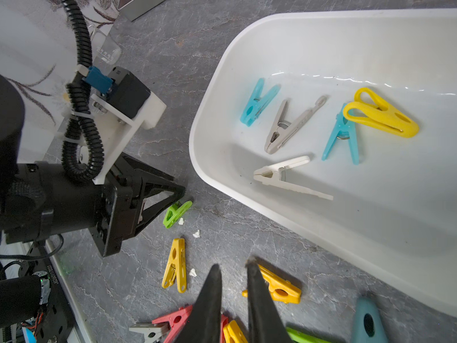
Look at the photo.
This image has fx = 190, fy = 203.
Do we move right or left to line up with the yellow clothespin near (x=278, y=289)?
Right.
How far must I translate sideways so my jaws align with the green clothespin near (x=177, y=213)? No need to be exact.
Left: 7 centimeters.
How far to go forward till I'm level with the yellow clothespin near (x=278, y=289)? No need to be exact.
5 centimeters.
How far away along the pointing direction is the green clothespin near (x=177, y=213) from the gripper fingertips? No need to be exact.
13 centimeters.
